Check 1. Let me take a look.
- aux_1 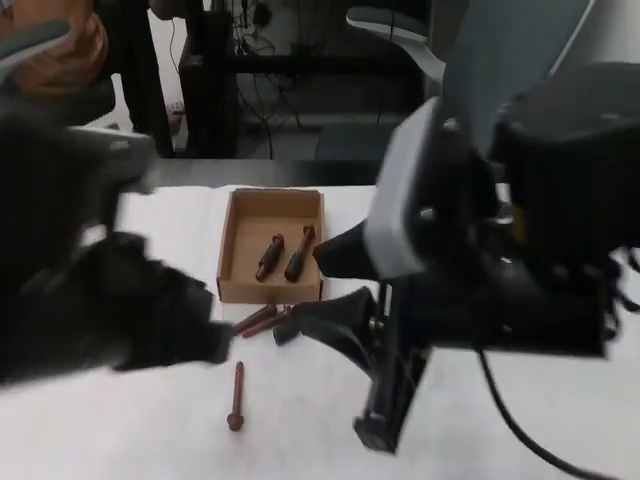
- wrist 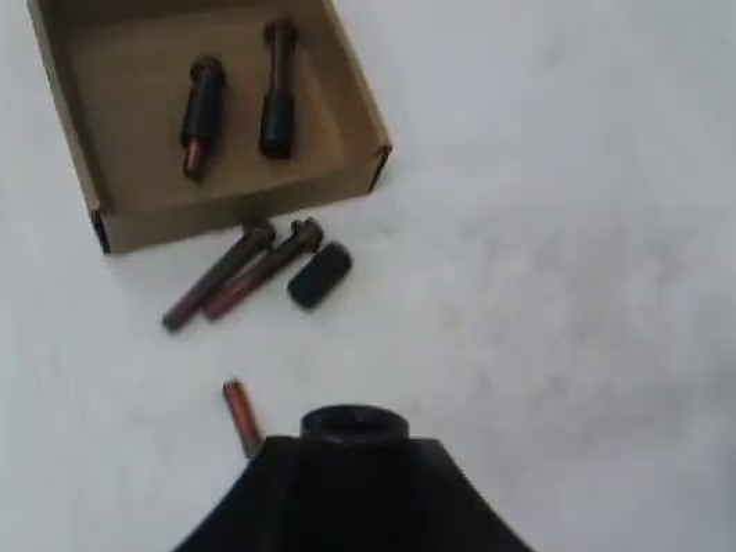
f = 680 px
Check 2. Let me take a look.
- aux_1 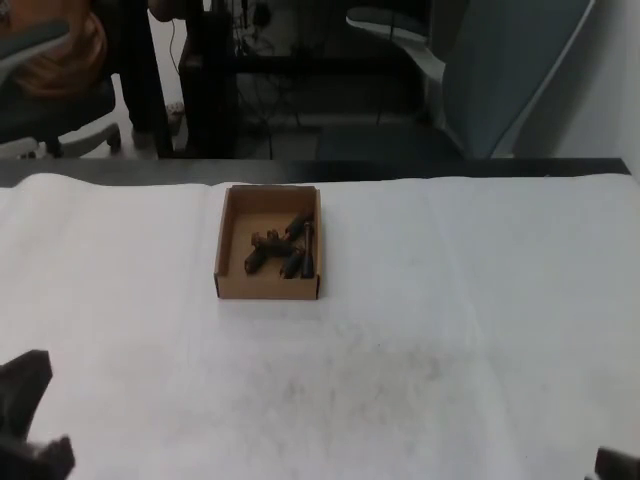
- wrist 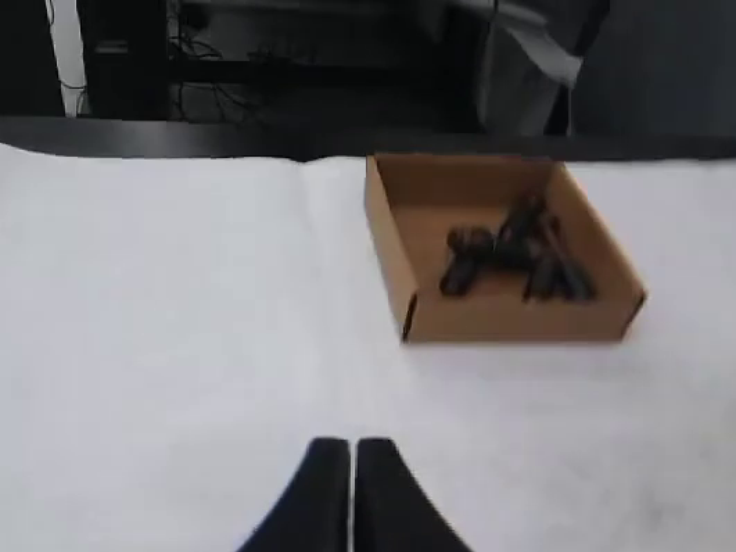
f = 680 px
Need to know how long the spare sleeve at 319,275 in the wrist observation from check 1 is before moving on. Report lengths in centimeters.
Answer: 4 cm
